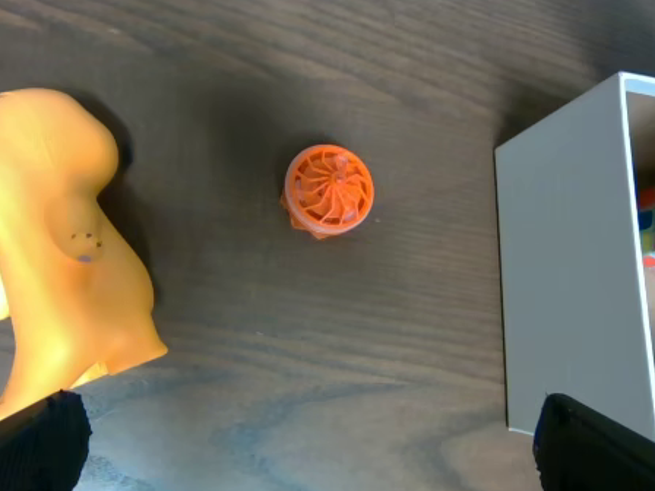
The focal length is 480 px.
Operator: distance gripper fingertips→the orange toy at (328,181)?
[1] 18.5 cm
[2] 5.9 cm
[3] 12.6 cm
[4] 8.6 cm
Robot: [1]
